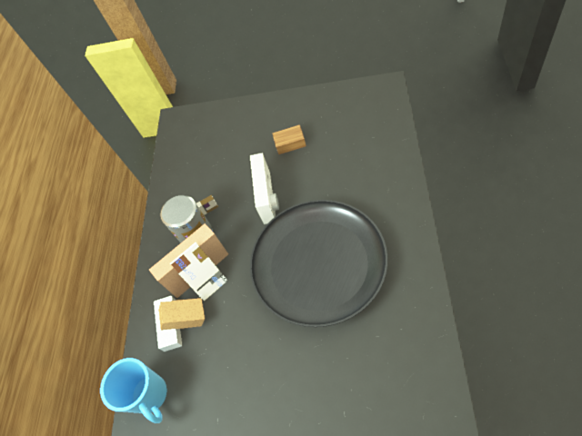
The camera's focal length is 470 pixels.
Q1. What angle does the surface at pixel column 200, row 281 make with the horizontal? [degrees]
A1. about 65 deg

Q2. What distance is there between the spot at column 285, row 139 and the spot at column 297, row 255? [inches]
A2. about 11.2 inches

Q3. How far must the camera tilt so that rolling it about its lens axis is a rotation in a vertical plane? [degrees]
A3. about 58 deg

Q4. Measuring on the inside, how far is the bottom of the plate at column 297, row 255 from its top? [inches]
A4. about 1.0 inches

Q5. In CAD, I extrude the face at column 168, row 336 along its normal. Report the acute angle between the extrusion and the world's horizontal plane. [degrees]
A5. about 90 deg

